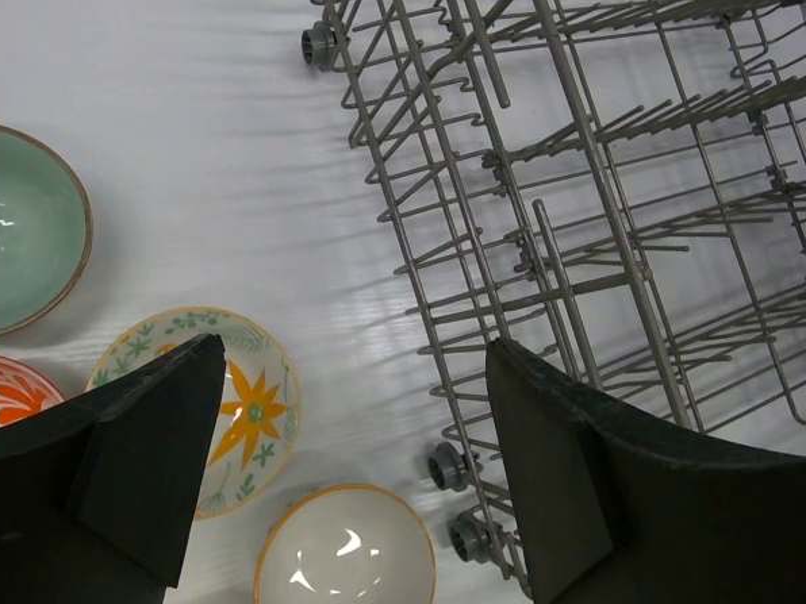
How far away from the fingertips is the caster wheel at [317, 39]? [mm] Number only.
309
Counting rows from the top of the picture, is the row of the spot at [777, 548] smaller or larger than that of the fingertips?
larger
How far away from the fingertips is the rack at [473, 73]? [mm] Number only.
337
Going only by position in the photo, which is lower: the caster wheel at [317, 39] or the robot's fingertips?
the robot's fingertips
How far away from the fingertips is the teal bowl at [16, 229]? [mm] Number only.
282
